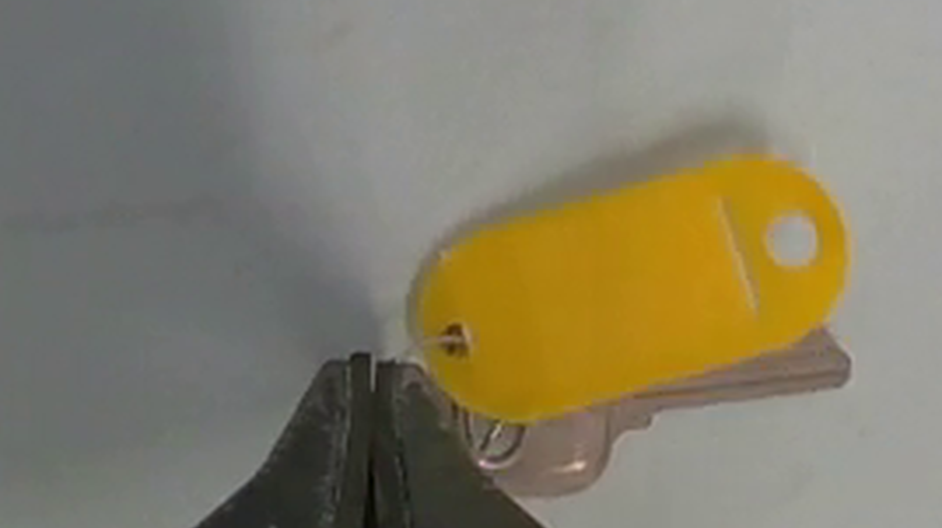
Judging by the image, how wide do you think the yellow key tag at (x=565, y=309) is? 2 cm, roughly.
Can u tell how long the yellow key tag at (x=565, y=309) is Around 5 cm long.
